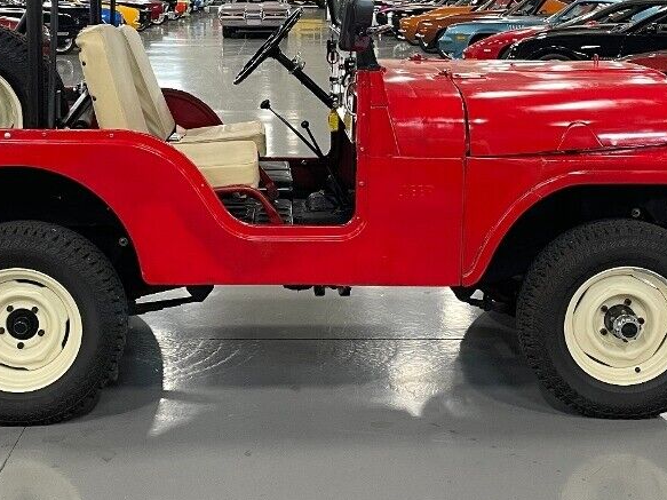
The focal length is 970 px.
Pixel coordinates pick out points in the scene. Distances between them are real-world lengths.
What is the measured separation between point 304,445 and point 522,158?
133cm

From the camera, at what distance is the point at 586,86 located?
12.6 ft

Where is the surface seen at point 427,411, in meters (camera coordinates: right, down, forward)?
(0.37, 0.63, 3.95)

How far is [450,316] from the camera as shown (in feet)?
16.6

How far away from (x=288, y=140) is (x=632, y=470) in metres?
6.92

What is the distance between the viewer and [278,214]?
13.4 ft

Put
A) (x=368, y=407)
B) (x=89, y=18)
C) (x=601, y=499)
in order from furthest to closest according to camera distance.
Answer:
(x=89, y=18)
(x=368, y=407)
(x=601, y=499)

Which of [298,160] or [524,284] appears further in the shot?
[298,160]

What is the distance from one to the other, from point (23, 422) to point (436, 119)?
1.93 m

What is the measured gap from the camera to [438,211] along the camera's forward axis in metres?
3.65

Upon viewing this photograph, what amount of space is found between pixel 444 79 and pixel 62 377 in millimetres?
1881

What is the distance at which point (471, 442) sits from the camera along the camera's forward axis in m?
3.70

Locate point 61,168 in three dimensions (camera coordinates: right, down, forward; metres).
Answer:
(-0.99, -0.30, 3.48)

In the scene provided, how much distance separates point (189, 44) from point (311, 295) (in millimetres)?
18421

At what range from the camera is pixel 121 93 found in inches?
151

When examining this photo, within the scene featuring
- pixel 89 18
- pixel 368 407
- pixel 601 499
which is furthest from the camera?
pixel 89 18

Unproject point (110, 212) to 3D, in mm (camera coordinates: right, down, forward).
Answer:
(-879, -151, 3800)

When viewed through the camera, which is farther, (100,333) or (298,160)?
(298,160)

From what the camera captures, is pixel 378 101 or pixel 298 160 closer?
pixel 378 101

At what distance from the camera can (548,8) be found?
18.1 m

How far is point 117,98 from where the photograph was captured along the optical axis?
3.78m

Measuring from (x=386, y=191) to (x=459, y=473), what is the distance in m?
1.02

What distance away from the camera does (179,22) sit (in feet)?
105
